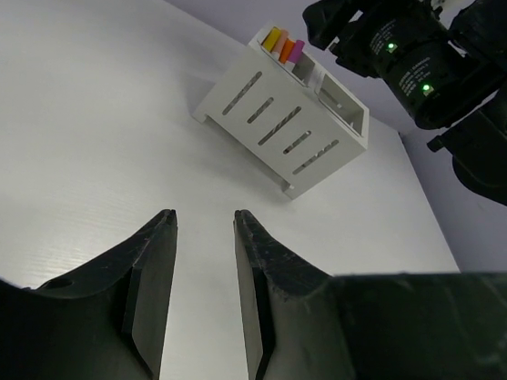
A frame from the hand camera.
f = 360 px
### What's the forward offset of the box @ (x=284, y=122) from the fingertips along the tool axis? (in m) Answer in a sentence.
To be level with the box @ (x=284, y=122), the gripper must still advance 0.249 m.

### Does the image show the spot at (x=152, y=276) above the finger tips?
No.

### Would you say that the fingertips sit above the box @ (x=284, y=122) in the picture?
No.

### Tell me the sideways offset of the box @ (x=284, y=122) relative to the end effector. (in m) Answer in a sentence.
Compared with the fingertips, the box @ (x=284, y=122) sits off to the side by 0.089 m right.

